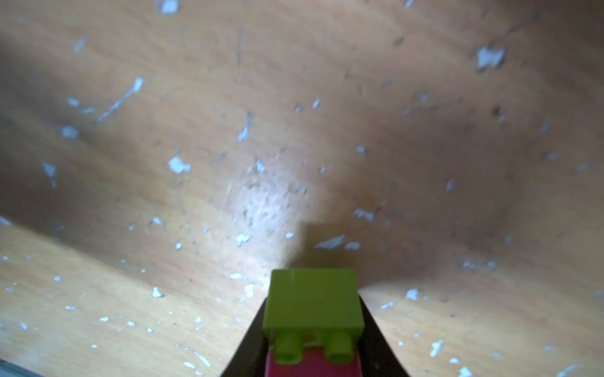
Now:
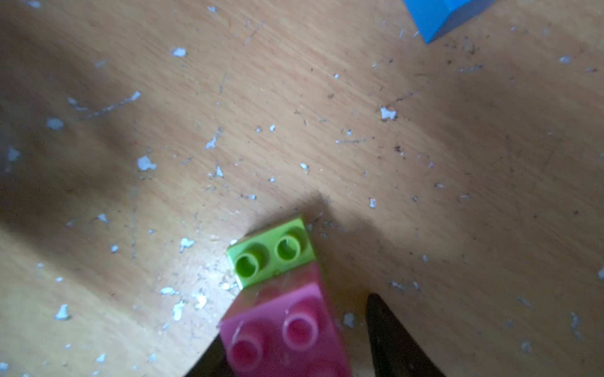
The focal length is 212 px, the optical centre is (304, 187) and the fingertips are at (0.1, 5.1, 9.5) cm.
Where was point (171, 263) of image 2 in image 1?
[233, 255]
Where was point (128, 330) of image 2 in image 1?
[213, 303]
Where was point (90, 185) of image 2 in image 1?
[133, 192]
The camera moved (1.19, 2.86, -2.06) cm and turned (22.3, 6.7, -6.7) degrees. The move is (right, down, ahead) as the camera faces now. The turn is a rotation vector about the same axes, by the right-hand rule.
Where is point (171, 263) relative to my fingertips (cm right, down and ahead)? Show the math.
Same point in image 1: (233, 255)
Lens distortion: small
Without the rotation = (233, 255) rotated by (-22.3, -6.7, 6.7) degrees = (167, 359)
Shift in y = 359 - 263 = 96 px
Pixels from centre = 359 - 187 = 172 px
Depth = (focal length * move down - pixels from centre * move ahead) / shift = (212 * 2.86 - 172 * (-2.06)) / 96 = (606.32 - (-354.32)) / 96 = 960.64 / 96 = 10.0 cm
Right of the camera ≈ -6.3 cm
Down from the camera ≈ 3.4 cm
From the fingertips = (right, down, depth) - fingertips = (-6.3, 3.4, 10.0) - (0.1, 5.1, 9.5) = (-6.4, -1.7, 0.5) cm
Between the fingers? no
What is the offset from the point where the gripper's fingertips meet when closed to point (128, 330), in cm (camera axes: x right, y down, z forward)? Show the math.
Same point in image 1: (213, 303)
Lens distortion: small
Without the rotation = (213, 303) rotated by (-22.3, -6.7, 6.7) degrees = (111, 445)
Shift in y = 445 - 330 = 115 px
Pixels from centre = 445 - 187 = 258 px
Depth = (focal length * move down - pixels from centre * move ahead) / shift = (212 * 2.86 - 258 * (-2.06)) / 115 = (606.32 - (-531.48)) / 115 = 1137.8 / 115 = 9.9 cm
Right of the camera ≈ -8.3 cm
Down from the camera ≈ 6.3 cm
From the fingertips = (right, down, depth) - fingertips = (-8.3, 6.3, 9.9) - (0.1, 5.1, 9.5) = (-8.4, 1.2, 0.4) cm
Between the fingers? no
